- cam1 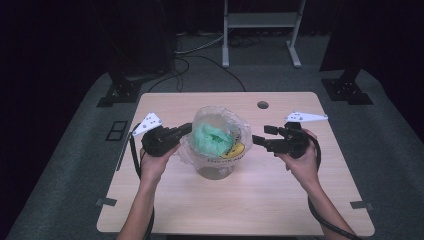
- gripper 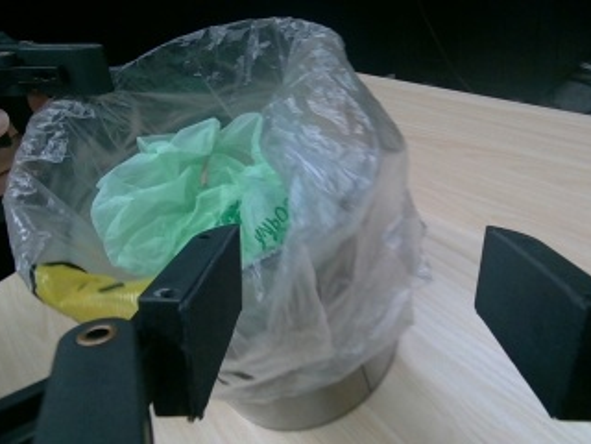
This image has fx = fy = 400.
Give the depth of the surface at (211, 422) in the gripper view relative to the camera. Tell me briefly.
Roughly 28.2 centimetres from the viewpoint.
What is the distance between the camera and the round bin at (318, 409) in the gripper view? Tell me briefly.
Maybe 24.5 centimetres.
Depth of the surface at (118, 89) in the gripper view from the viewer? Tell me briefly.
Estimated at 23.3 centimetres.
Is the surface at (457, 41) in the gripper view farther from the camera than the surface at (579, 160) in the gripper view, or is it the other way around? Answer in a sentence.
That would be the surface at (457, 41) in the gripper view.
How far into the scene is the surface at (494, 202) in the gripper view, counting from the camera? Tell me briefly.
Roughly 35.1 centimetres from the viewpoint.
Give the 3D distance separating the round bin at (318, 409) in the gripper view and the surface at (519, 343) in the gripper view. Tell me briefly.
Roughly 19.0 centimetres in a straight line.
